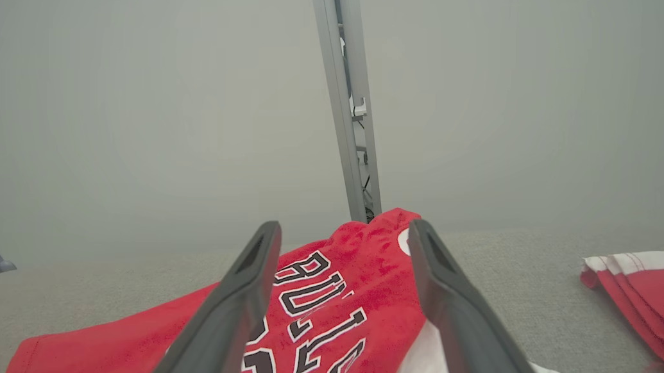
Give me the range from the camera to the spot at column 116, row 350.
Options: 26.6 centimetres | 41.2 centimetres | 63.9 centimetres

26.6 centimetres

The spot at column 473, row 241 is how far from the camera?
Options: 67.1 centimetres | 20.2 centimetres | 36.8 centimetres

36.8 centimetres

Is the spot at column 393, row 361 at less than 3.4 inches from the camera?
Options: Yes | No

No

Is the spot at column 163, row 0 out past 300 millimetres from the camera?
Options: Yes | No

Yes

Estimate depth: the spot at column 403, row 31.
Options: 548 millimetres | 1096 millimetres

548 millimetres

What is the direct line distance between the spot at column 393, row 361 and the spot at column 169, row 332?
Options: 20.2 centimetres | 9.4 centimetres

20.2 centimetres

